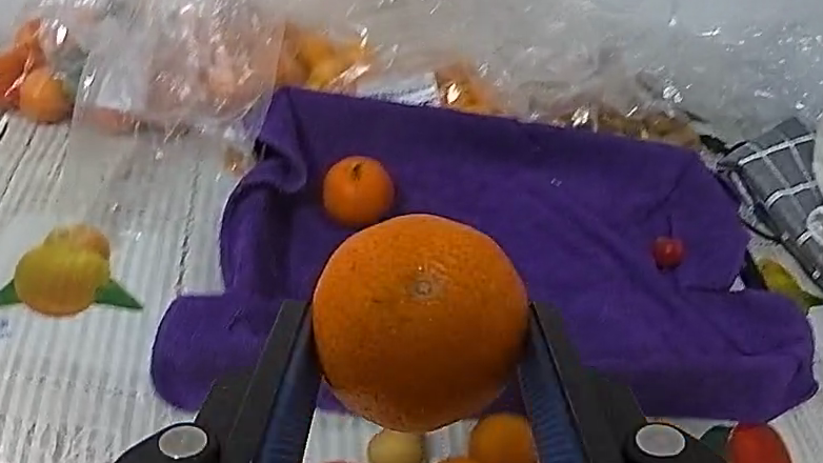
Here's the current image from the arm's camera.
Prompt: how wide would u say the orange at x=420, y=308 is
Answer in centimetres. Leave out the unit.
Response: 3.7

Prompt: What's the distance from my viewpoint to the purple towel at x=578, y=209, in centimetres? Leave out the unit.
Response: 44.2

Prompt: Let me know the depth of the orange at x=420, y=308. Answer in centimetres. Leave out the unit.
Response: 10.2

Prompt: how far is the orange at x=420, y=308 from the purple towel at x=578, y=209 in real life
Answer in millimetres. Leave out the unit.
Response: 359

